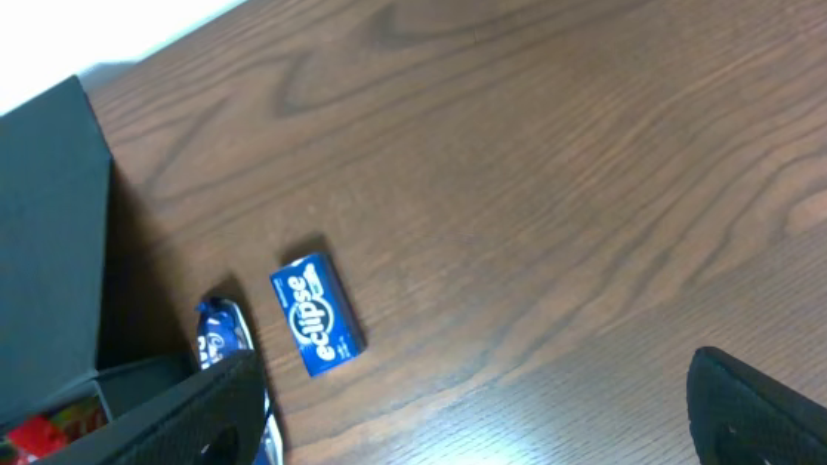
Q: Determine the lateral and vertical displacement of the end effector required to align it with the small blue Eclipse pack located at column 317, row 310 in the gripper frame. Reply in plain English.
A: Move the gripper 105 millimetres left and 128 millimetres down.
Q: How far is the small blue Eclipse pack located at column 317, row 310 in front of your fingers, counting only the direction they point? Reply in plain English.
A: 199 millimetres more.
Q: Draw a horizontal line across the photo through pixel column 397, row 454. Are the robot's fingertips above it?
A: Yes.
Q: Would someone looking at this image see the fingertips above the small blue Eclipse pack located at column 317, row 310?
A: No.
